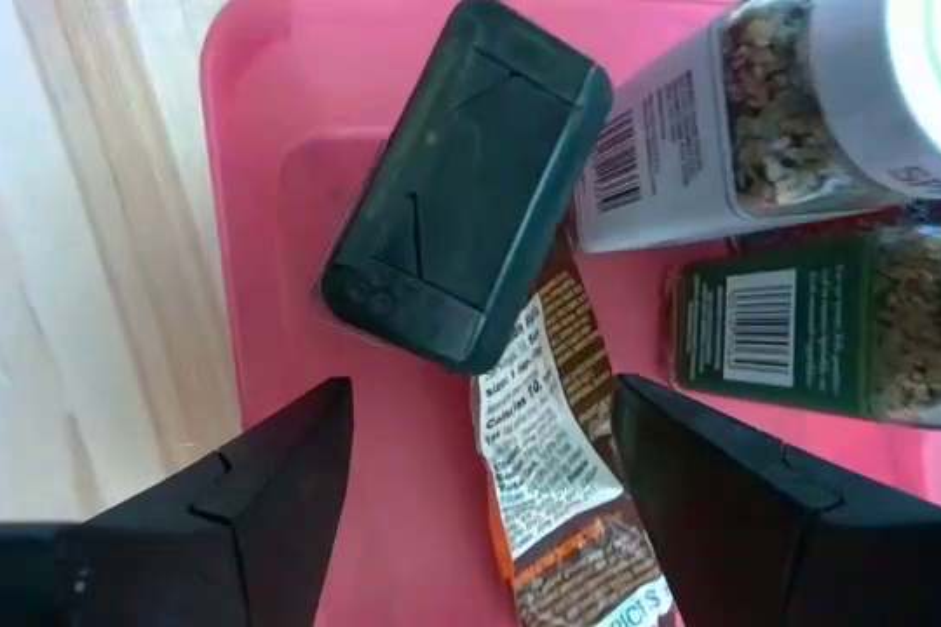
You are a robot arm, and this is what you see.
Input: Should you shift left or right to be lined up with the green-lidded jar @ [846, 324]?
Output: right
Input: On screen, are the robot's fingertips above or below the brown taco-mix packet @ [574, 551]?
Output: above
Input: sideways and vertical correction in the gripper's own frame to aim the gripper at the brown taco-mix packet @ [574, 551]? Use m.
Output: 0.025 metres right, 0.058 metres down
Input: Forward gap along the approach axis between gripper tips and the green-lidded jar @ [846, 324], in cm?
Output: 1.9 centimetres
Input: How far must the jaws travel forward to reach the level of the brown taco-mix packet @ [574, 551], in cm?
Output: 2.4 centimetres
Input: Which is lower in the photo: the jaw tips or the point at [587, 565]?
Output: the point at [587, 565]
